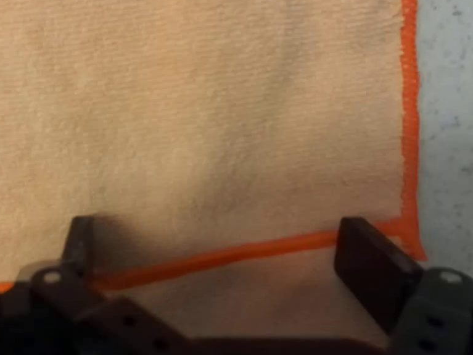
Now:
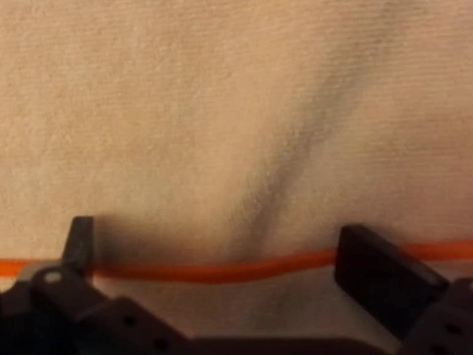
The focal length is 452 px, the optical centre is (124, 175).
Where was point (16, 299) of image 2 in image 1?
on the gripper
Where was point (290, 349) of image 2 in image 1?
on the gripper
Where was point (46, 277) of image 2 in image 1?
on the gripper
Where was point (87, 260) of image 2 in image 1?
on the gripper
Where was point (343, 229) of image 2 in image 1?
on the gripper
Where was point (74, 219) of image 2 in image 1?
on the gripper
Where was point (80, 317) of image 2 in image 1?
on the gripper
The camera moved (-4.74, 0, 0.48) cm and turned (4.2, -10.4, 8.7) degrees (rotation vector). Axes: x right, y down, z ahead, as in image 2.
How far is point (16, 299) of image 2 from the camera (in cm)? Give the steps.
Match in image 1: it moves with the camera, so can't triangulate
Estimated depth: about 11.5 cm
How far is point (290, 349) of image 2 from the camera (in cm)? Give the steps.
Match in image 1: it moves with the camera, so can't triangulate
Estimated depth: about 9.2 cm
